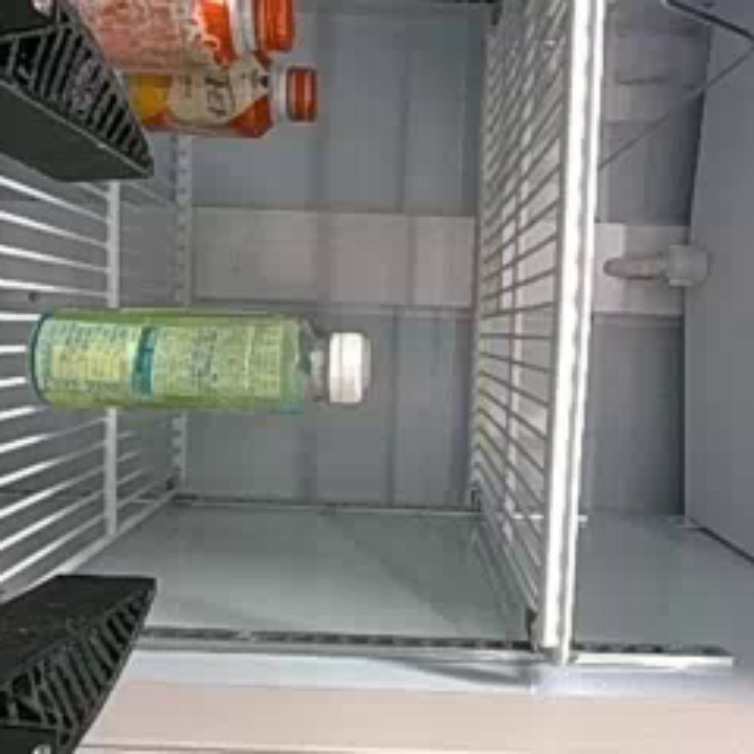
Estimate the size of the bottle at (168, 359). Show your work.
True span ≈ 18.2 cm
Edges: (29, 355), (369, 365)
Apparent span = √((369 - 29)² + (365 - 355)²) = 340 px
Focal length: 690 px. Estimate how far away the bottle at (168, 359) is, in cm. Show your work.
Depth = focal length · true span / apparent span = 690 · 18.2 / 340 = 36.9 cm
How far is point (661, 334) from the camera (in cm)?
65.0
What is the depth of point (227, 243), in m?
0.64
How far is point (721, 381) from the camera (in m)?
0.57
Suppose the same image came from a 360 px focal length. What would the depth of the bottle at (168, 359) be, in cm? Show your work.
Depth = focal length · true span / apparent span = 360 · 18.2 / 340 = 19.3 cm
